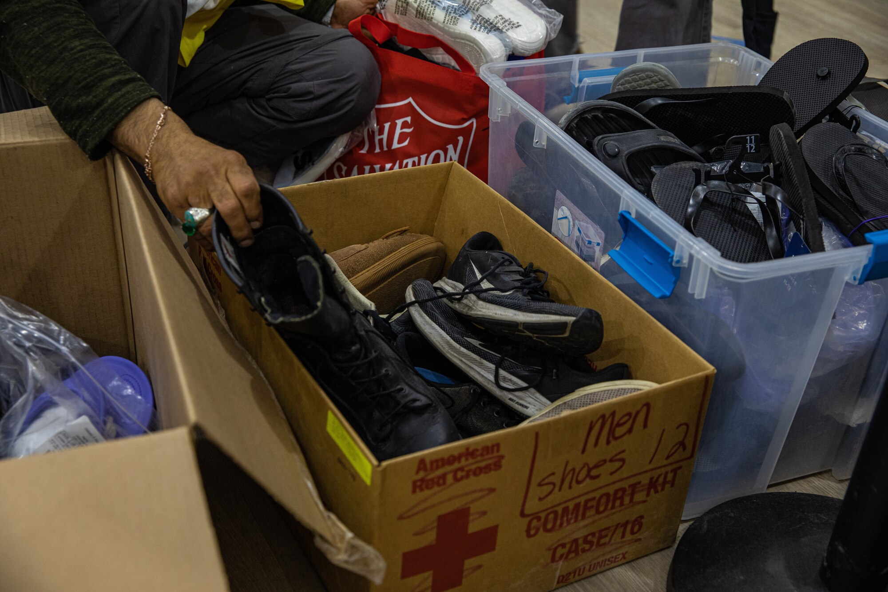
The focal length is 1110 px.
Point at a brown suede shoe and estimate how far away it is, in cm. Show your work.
Pixel: (391, 266)
Endpoints: (345, 276), (445, 253)
Apparent span = √((445 - 345)² + (276 - 253)²) = 103 px
Real span ≈ 13.2 cm
Distance from the camera = focal length × real span / apparent span = 1110 × 13.2 / 103 = 142.3 cm
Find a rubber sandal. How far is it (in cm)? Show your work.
Pixel: (710, 112)
Endpoints: (602, 98), (794, 116)
Apparent span = √((794 - 602)² + (116 - 98)²) = 193 px
Real span ≈ 24.7 cm
Distance from the camera = focal length × real span / apparent span = 1110 × 24.7 / 193 = 142.1 cm
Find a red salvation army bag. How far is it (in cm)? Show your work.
Pixel: (418, 109)
Endpoints: (388, 22), (434, 163)
Apparent span = √((434 - 388)² + (163 - 22)²) = 148 px
Real span ≈ 21.8 cm
Distance from the camera = focal length × real span / apparent span = 1110 × 21.8 / 148 = 163.5 cm
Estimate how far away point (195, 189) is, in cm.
116.2
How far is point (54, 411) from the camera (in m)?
1.129
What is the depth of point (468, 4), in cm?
162.7
